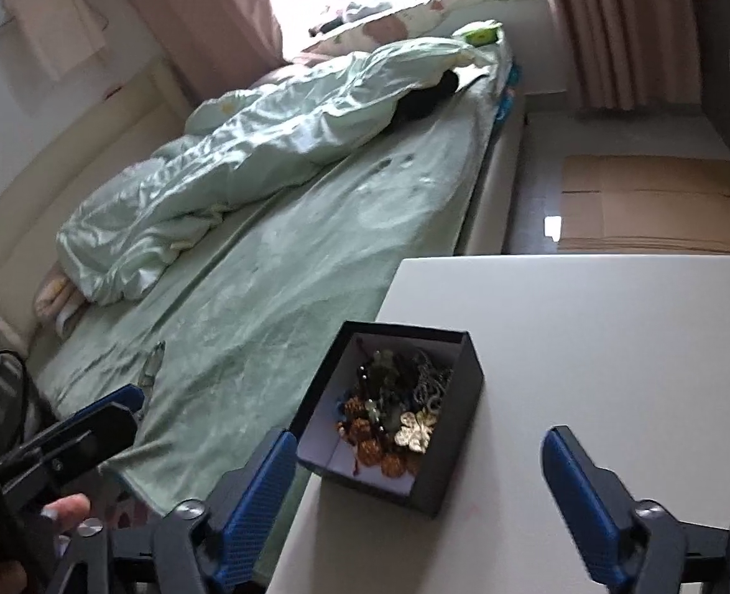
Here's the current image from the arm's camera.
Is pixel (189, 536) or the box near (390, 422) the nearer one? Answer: Pixel (189, 536)
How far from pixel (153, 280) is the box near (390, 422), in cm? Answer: 74.6 centimetres
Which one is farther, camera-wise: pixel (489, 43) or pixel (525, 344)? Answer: Pixel (489, 43)
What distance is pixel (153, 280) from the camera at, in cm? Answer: 78.7 centimetres
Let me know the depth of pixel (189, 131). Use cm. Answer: 142.6 centimetres
